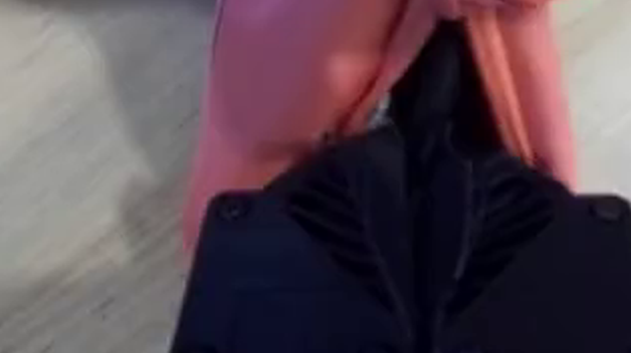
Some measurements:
Would you say point <254, 309> is behind point <433, 87>, depth-wise, from the camera's view? Yes or no?
No.
Would you say point <629, 243> is behind point <519, 121>, depth-wise, from the camera's view? Yes or no?
No.
Would you say point <324, 141> is behind point <159, 177>, depth-wise, from the camera's view? Yes or no?
No.
Tell me how far into the scene point <302, 127> sits, measured from the camera. Answer in a sentence.
As far as I can tell, point <302, 127> is 0.205 m from the camera.
What's the as-the-crow-flies distance from point <433, 87> to point <629, 243>? Tell me briefly.
Between point <433, 87> and point <629, 243>, the distance is 0.060 m.
Distance between point <254, 309> and point <324, 141> please
Answer in a sentence.
The actual distance between point <254, 309> and point <324, 141> is close to 0.068 m.
I'd like to know the distance between point <159, 177> and point <519, 121>. Tell me briefly.
The straight-line distance between point <159, 177> and point <519, 121> is 0.135 m.
